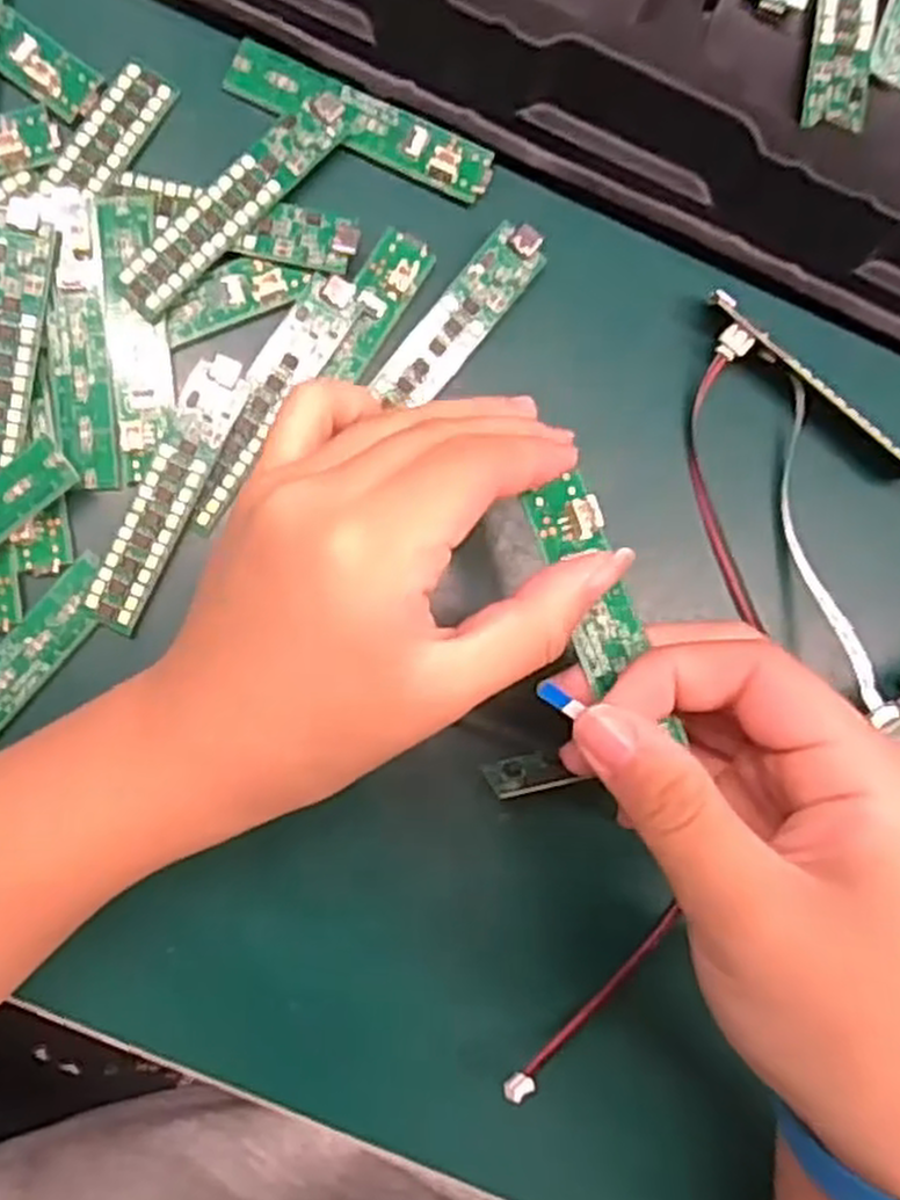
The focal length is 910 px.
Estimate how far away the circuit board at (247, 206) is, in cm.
26.6
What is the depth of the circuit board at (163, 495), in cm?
26.8
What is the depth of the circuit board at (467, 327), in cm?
27.2
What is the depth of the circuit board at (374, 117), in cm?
27.1
